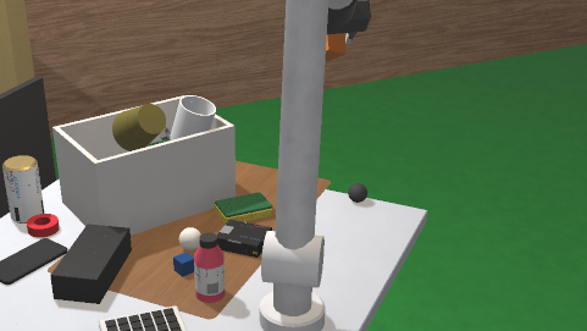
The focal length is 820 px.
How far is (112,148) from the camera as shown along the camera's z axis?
5.556 feet

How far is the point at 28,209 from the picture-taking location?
1583mm

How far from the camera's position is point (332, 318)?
1345mm

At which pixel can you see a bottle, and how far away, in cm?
(209,269), 134.5 cm

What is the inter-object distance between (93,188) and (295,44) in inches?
21.30

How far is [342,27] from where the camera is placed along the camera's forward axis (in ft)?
4.520

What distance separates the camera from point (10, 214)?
1605 millimetres

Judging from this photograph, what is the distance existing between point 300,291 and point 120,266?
0.372 metres

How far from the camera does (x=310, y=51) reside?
117.5 centimetres

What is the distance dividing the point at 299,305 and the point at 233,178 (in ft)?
1.489

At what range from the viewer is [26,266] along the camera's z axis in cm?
144.6

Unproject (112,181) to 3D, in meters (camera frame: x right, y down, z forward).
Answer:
(-0.333, 0.029, 1.497)

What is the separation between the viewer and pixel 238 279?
144.1 centimetres

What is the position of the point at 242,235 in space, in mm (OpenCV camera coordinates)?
(-96, 130, 1524)
